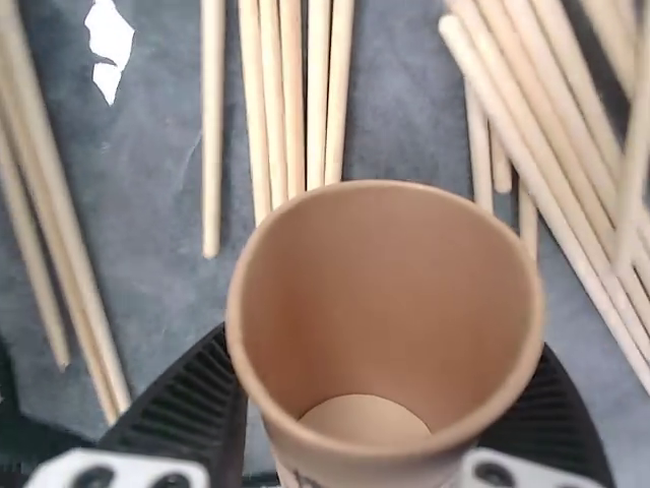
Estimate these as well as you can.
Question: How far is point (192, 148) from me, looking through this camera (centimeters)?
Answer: 15.3 cm

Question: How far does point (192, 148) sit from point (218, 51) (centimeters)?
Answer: 3.4 cm

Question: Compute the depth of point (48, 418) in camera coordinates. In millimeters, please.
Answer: 224 mm

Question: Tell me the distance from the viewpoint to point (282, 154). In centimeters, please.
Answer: 14.8 cm

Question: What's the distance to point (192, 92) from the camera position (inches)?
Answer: 5.6 in

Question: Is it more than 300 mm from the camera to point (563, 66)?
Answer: no

